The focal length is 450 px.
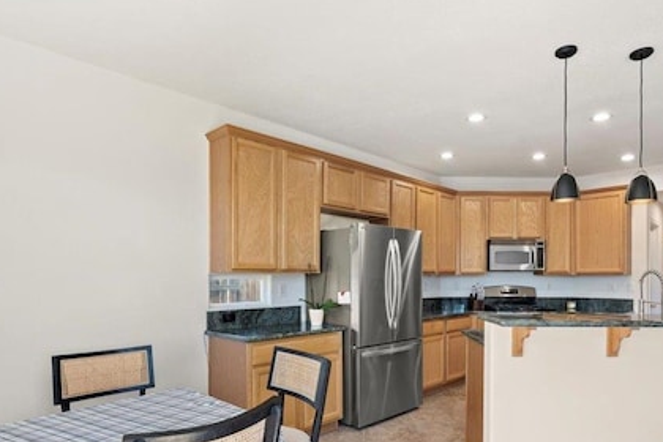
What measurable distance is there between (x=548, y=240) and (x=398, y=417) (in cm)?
297

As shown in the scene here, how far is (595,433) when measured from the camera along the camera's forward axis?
2440 millimetres

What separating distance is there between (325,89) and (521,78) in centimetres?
131

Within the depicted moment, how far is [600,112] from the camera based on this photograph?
11.5 ft

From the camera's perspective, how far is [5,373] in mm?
2566

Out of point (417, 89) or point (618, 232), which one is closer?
point (417, 89)

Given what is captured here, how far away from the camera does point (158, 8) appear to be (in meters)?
2.38

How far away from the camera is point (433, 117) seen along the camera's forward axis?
12.3ft

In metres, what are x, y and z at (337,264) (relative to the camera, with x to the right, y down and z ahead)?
(0.06, 0.40, 3.95)

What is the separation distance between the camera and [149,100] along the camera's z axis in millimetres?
3306

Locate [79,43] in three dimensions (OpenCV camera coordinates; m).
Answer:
(-1.43, -1.00, 2.78)

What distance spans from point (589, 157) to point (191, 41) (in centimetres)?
416

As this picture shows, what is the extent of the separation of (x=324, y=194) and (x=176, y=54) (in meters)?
1.68

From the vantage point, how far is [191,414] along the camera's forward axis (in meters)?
1.93

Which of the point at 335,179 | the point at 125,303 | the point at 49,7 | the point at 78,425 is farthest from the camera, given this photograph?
the point at 335,179

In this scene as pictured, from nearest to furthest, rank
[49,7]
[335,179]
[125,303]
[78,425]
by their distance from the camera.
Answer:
[78,425], [49,7], [125,303], [335,179]

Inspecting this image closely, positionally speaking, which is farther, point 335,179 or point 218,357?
point 335,179

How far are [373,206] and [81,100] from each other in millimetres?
2571

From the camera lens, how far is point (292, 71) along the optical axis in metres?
3.02

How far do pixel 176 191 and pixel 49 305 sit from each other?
111cm

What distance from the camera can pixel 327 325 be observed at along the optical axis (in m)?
3.85

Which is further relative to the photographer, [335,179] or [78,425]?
[335,179]

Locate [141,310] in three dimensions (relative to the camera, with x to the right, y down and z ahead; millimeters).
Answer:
(-1302, 628, 3140)
